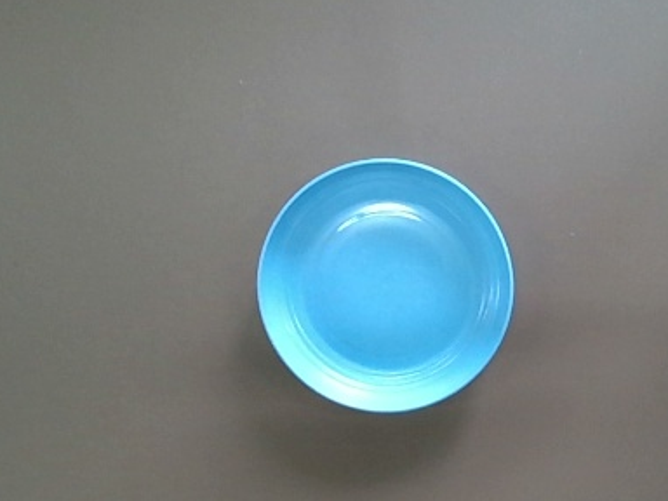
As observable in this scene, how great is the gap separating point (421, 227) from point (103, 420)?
0.31m

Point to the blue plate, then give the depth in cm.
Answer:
[385,286], 53.7 cm

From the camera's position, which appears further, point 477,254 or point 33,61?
point 33,61

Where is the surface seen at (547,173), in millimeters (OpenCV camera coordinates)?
(168, -61, 521)

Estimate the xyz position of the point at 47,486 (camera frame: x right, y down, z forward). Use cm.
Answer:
(-24.1, 20.0, 58.7)

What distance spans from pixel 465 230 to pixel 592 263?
108 mm

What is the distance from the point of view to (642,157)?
51.2 cm

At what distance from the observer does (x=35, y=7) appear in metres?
0.56

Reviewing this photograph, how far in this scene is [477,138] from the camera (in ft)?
1.72

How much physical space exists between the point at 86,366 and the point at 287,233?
205 millimetres

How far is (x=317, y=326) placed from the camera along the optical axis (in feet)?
1.79

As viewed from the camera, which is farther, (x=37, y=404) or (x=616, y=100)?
(x=37, y=404)

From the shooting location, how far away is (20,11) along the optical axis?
1.831 feet

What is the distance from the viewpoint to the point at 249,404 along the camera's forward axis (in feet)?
1.84

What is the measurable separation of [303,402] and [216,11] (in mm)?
316

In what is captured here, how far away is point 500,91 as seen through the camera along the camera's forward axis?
52.1 cm

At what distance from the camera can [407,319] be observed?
0.54 meters
